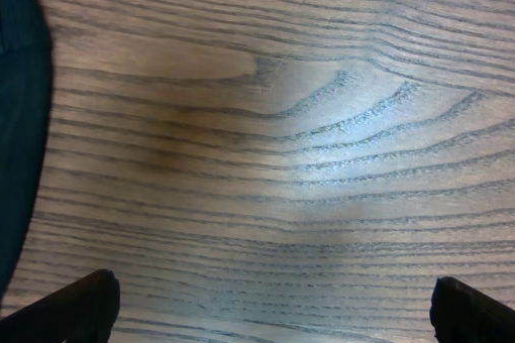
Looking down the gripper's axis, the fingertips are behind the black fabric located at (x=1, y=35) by 0.070 m.
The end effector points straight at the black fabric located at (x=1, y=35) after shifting 0.110 m left and 0.064 m up.
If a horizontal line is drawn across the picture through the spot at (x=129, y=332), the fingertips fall above it.
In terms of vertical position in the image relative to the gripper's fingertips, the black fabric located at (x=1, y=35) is further up.
